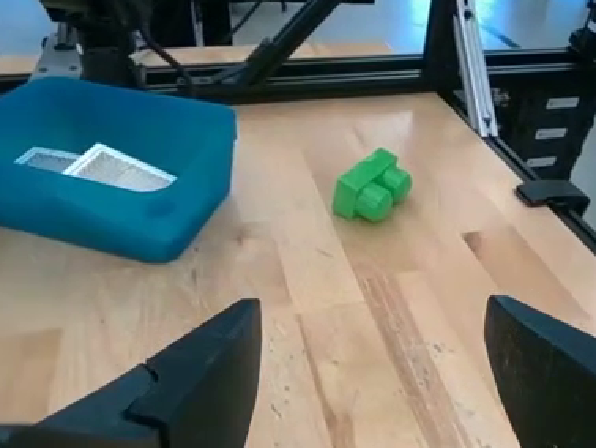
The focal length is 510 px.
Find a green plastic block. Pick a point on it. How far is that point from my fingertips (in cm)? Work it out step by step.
Where the fingertips would meet: pixel (369, 313), depth ≈ 11.0 cm
Green plastic block: pixel (372, 186), depth ≈ 39.0 cm
Ahead = object depth - fingertip depth = 39.0 - 11.0 = 28.0 cm
Right of the fingertips ≈ 2.8 cm
Down from the fingertips ≈ -4.8 cm
Total distance = √(ahead² + right² + down²) = √(28.0² + 2.8² + (-4.8)²) = 28.5 cm
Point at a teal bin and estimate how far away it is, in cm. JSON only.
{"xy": [60, 114], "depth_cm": 43.4}
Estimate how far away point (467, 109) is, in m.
0.537
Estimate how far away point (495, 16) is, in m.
3.286
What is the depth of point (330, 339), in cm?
30.8
